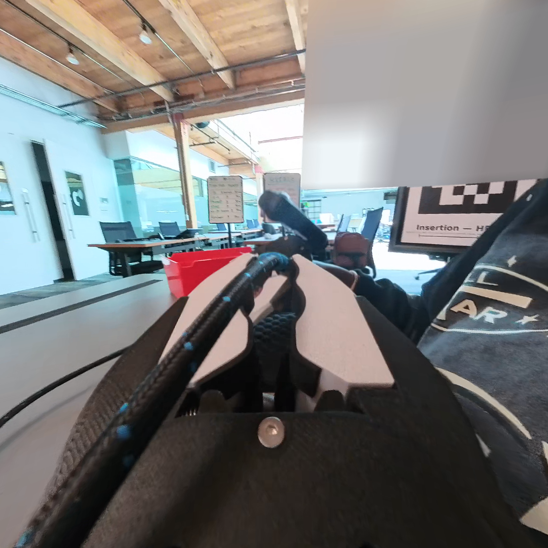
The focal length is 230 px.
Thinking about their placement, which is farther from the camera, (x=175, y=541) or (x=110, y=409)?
(x=110, y=409)

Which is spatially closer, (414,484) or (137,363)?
(414,484)

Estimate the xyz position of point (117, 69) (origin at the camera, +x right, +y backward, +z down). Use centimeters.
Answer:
(-254.0, -373.8, -332.9)

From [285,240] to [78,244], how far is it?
5444 millimetres

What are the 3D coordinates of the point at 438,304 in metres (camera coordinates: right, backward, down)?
(0.219, -0.306, 0.040)

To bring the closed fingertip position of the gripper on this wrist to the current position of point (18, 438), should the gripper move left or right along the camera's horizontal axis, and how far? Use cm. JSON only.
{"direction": "left", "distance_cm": 21.7}

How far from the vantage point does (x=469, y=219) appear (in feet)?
1.508

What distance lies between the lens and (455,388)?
5.89 inches

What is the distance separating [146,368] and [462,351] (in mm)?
195

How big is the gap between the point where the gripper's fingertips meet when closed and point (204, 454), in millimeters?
109

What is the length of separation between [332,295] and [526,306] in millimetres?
147

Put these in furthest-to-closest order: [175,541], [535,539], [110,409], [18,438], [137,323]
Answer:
[137,323] > [18,438] > [535,539] > [110,409] > [175,541]

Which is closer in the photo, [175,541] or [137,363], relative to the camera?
[175,541]

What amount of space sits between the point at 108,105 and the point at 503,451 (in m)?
6.296

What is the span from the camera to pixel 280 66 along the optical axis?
3741 millimetres

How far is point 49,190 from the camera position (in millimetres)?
4001

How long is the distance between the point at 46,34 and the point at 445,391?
5361 mm

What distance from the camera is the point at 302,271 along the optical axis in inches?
4.30

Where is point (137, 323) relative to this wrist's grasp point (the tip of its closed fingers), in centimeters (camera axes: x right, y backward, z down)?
(-25.6, -28.8, 10.3)

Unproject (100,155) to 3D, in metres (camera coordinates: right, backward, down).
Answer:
(-3.654, -4.845, -2.499)

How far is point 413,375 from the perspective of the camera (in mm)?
64

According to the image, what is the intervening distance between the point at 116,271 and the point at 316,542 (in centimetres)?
332.6

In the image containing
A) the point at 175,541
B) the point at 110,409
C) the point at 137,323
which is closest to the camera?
the point at 175,541

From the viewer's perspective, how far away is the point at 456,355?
16.3cm

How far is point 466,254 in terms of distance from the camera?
0.948ft

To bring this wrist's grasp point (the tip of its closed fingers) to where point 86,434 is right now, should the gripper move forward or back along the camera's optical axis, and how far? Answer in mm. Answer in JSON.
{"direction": "back", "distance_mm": 91}

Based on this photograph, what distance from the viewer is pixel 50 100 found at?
3933mm
